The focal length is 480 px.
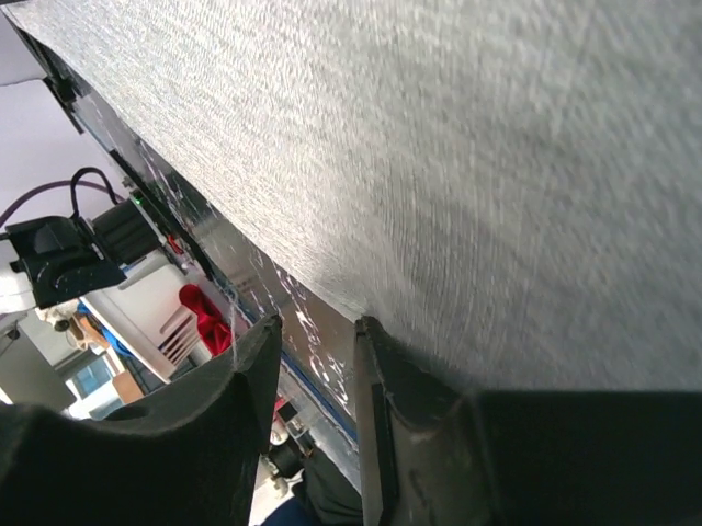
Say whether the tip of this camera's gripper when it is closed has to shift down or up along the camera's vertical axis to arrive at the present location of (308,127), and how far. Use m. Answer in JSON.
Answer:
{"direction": "up", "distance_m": 0.049}

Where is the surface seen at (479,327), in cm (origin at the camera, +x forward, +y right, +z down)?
(9.5, 2.6, 1.3)

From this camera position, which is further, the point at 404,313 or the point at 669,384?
the point at 404,313

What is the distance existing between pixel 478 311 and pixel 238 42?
80 millimetres

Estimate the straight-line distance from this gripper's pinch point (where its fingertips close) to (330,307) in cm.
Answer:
3.6

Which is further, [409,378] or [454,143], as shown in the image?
[409,378]

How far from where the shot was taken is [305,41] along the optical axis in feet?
0.284

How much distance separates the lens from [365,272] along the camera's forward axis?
0.128m

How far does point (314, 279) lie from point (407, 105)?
102 millimetres

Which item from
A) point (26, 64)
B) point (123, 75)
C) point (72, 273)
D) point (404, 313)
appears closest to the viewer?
point (404, 313)

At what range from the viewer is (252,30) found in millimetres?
100

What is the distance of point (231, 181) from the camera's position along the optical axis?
177 millimetres

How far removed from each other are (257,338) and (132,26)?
0.121 meters

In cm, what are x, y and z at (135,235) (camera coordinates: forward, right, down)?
(49.4, -22.7, -2.9)

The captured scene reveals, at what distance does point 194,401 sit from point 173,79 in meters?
0.126

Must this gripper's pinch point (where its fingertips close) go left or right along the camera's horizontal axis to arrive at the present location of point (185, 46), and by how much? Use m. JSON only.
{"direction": "left", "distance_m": 0.036}

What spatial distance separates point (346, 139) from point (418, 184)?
0.067ft

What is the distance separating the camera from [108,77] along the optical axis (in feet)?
0.798

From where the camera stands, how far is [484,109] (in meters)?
0.062

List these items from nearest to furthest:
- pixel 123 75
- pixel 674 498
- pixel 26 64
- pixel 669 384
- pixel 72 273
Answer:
pixel 674 498 < pixel 669 384 < pixel 123 75 < pixel 72 273 < pixel 26 64

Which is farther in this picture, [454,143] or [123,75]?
[123,75]

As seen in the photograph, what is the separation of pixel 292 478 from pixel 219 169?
1.028 meters

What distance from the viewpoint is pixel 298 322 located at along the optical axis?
249 mm

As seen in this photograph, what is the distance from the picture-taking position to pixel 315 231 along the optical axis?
0.463 ft

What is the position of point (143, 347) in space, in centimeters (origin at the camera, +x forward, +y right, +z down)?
(67.8, -30.1, 12.3)

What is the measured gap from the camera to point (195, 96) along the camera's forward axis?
15.5 centimetres

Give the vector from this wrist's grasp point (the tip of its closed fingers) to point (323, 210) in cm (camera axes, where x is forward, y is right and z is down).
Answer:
(-2.1, 0.4, -3.3)
